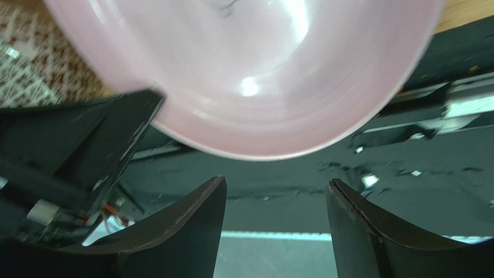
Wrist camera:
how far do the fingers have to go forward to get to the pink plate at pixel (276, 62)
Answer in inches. 2.5 in
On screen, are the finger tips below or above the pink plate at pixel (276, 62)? below
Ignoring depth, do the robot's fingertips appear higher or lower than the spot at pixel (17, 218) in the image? higher
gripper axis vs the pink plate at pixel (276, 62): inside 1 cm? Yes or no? no
